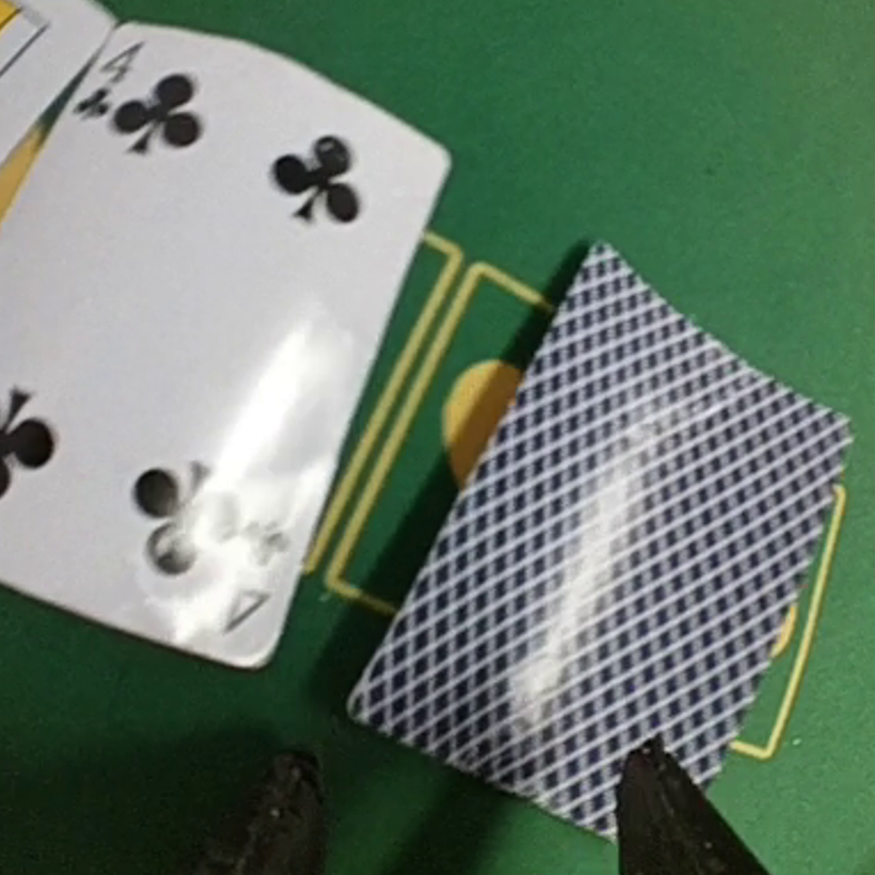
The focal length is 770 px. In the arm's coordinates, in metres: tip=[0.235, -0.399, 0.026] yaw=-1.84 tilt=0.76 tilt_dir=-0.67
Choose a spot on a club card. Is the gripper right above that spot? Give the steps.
Club card: pixel (124, 431)
Where the gripper would land: (449, 770)
Error right in the picture ≈ -0.046 m
Error up in the picture ≈ 0.046 m
Picture right, in the arm's axes = (cos(yaw), sin(yaw)) = (cos(-1.84), sin(-1.84)) = (-0.266, -0.964)
Picture up, in the arm's axes = (-sin(yaw), cos(yaw)) = (0.964, -0.266)
Move = error right × picture right + error up × picture up = -0.046 × (-0.266, -0.964) + 0.046 × (0.964, -0.266) = (0.057, 0.032) m
Target = tip + move = (0.235, -0.399) + (0.057, 0.032) = (0.292, -0.367) m
Distance to move = √(0.057² + 0.032²) = 0.065 m
Lined up (within 0.02 m)? 0.065 ≥ 0.02, so no
